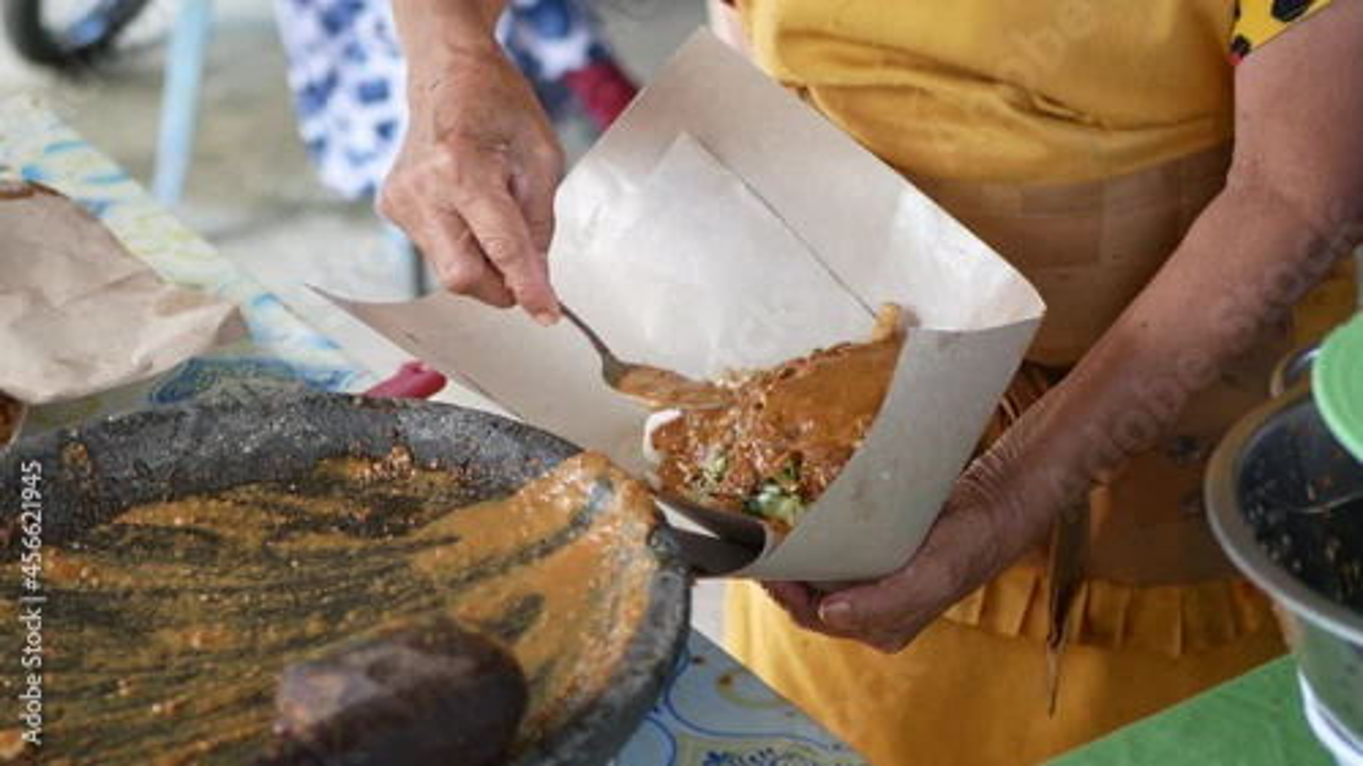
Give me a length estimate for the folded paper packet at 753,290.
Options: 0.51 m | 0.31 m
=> 0.31 m
